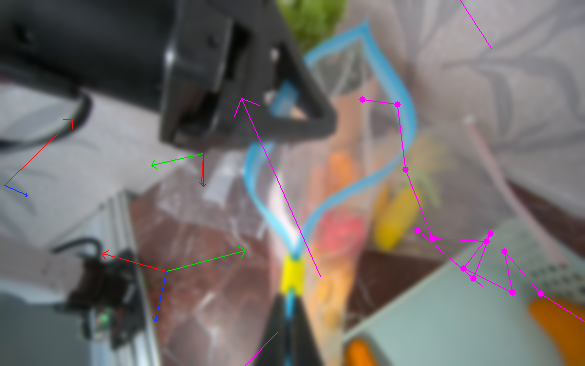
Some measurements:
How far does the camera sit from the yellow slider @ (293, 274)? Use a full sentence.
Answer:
Looking through the camera, the yellow slider @ (293, 274) is about 0.086 metres away.
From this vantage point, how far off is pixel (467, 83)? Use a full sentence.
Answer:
Pixel (467, 83) appears at a camera distance of 0.391 metres.
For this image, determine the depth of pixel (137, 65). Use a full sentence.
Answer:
The camera's distance to pixel (137, 65) comes out to 0.070 metres.
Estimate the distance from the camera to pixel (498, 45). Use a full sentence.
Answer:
The estimated depth of pixel (498, 45) from the camera is 0.327 metres.
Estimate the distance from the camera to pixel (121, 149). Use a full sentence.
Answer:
The camera is separated from pixel (121, 149) by 0.590 metres.
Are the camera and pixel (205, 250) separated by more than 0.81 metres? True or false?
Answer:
false
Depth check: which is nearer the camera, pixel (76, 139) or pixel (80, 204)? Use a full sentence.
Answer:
Of pixel (80, 204) and pixel (76, 139), the one nearer the lens is pixel (76, 139).
